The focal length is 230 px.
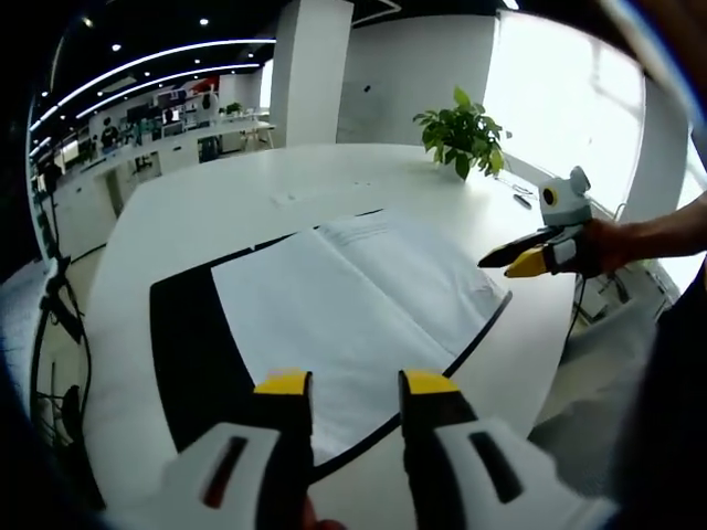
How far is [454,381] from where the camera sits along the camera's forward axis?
213 millimetres

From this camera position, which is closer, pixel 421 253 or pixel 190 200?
pixel 421 253

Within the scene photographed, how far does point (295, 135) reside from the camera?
7.997 ft

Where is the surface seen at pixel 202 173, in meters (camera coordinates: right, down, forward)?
(-0.537, -0.319, 0.639)

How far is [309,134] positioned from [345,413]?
3.013 m

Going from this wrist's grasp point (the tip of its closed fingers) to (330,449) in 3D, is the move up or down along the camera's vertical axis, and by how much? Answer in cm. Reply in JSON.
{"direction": "down", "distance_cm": 9.6}

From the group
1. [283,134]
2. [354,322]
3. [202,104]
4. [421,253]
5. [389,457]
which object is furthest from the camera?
[202,104]

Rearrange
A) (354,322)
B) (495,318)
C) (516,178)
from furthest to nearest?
(516,178) → (495,318) → (354,322)

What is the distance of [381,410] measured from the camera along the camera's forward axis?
0.182m

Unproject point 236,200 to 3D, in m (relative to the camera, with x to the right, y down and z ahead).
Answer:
(-0.280, -0.152, 0.481)

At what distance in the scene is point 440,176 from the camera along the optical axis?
0.839m

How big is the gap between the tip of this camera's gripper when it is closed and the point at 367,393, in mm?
100

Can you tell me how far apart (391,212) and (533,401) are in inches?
17.15

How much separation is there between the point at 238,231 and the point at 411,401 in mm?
398

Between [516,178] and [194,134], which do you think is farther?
[194,134]

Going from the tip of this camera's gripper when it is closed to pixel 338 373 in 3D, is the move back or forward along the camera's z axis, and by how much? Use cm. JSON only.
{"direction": "forward", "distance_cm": 9.2}

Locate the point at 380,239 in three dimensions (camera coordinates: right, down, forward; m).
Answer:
(0.041, -0.044, 0.391)

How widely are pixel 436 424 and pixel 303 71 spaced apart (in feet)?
9.860

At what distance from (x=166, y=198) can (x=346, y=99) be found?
134.50 inches

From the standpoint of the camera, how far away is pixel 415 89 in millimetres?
2172

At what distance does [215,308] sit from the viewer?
0.247 metres

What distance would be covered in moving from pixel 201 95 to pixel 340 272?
485.8cm

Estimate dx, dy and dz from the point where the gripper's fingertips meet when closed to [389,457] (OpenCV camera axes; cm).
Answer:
(2.5, 10.8, 3.4)

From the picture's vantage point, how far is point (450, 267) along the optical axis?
0.350 metres

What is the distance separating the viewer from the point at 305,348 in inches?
8.88

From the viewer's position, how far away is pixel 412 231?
1.421 ft

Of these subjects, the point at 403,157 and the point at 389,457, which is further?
the point at 403,157
